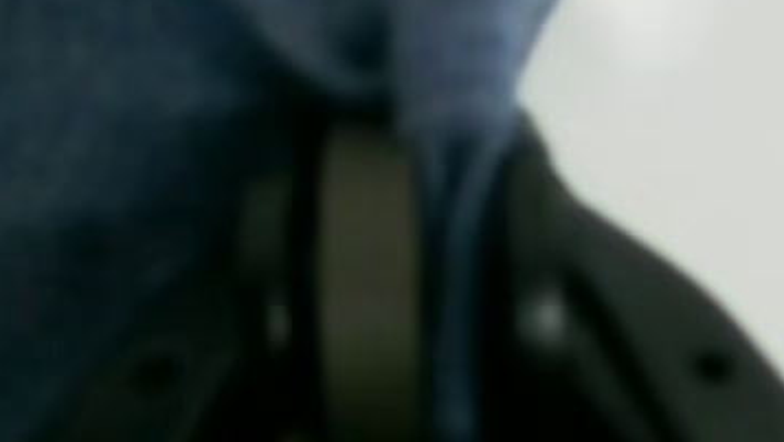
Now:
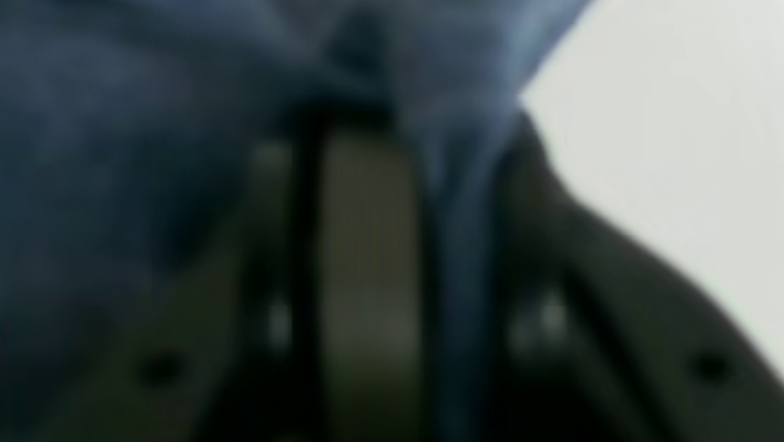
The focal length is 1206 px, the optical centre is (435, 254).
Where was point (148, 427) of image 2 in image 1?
on the gripper
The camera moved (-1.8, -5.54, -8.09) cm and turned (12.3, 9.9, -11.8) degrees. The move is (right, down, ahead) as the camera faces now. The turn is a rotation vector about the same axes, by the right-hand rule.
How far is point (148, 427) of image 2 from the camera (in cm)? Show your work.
In image 1: it moves with the camera, so can't triangulate
Depth ≈ 7.8 cm
